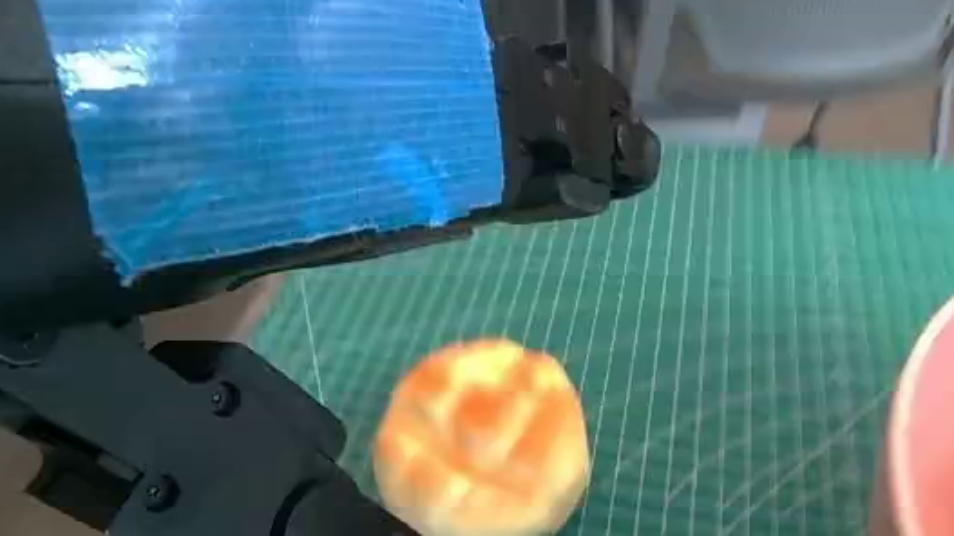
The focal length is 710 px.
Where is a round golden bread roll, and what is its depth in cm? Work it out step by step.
Position in the image: (482, 446)
Edges: (377, 474), (583, 422)
Size in pixels = √((583 - 377)² + (474 - 422)²) = 212 px
True size ≈ 7.2 cm
Distance from the camera = focal length · true size / size in pixels = 710 · 7.2 / 212 = 24.1 cm
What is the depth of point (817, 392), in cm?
29.5
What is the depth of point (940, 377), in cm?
19.9
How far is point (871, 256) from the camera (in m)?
0.348
